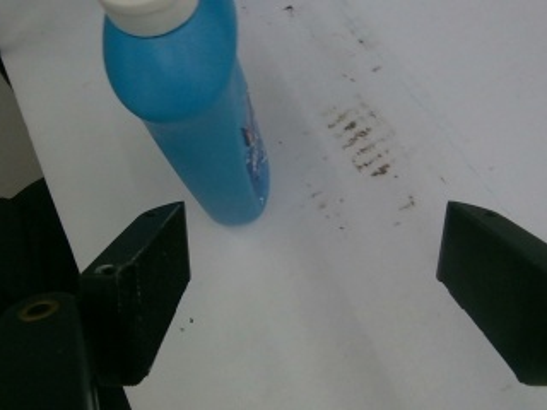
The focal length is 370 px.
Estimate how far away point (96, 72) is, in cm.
33.4
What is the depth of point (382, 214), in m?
0.279
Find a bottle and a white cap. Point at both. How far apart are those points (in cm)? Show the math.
Bottle: at (175, 76), depth ≈ 13.6 cm
White cap: at (146, 17), depth ≈ 11.9 cm
Offset across the image ≈ 1.4 cm
Depth offset = 13.6 - 11.9 = 1.7 cm
Straight-line distance = sqrt(offset across the image^2 + depth offset^2) = sqrt(1.4^2 + 1.7^2) = 2.2 cm
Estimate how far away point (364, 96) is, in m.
0.312
